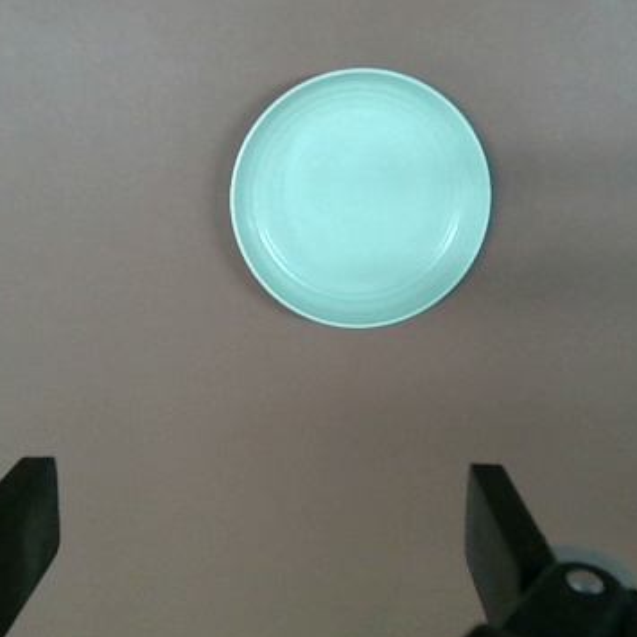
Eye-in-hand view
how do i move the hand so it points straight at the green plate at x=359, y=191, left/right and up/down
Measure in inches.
right 2.0, up 2.5
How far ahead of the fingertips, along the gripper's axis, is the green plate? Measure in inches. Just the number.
15.5
